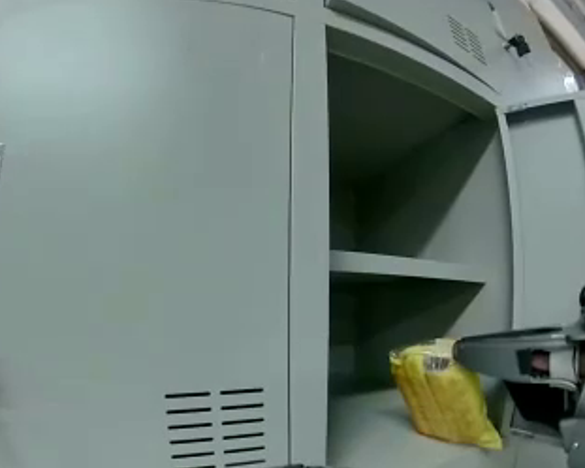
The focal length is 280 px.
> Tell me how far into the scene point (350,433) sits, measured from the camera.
10.8 in
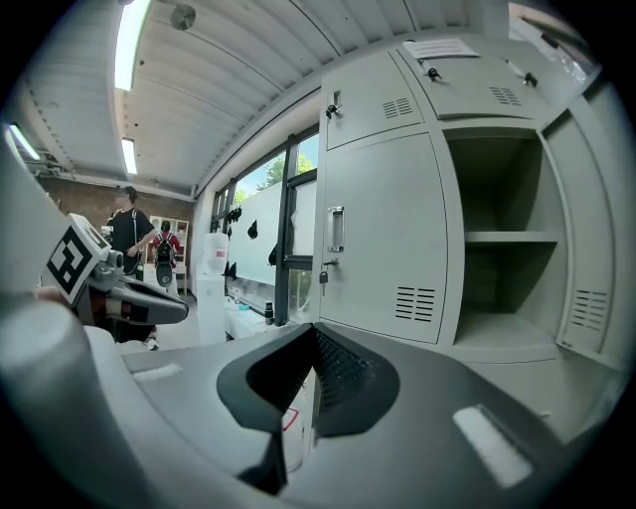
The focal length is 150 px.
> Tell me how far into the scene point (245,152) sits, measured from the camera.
71.7 in
